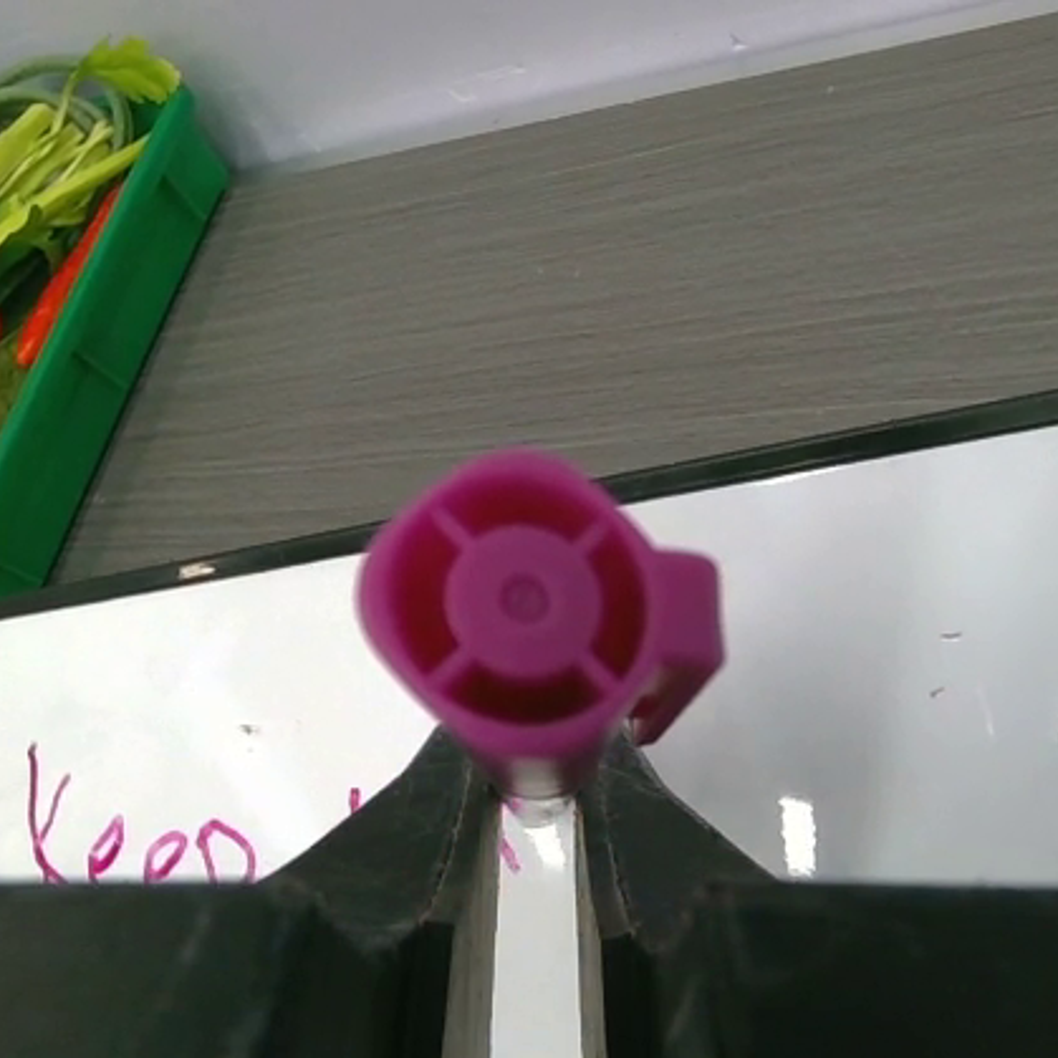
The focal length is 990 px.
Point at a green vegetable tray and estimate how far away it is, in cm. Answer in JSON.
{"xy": [1, 554], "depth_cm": 49.0}
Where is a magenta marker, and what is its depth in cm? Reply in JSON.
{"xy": [516, 599], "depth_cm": 5.7}
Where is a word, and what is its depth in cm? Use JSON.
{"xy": [162, 857], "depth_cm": 23.9}
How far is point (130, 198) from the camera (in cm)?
54.0
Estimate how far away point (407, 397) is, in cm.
47.9
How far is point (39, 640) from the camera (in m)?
0.24
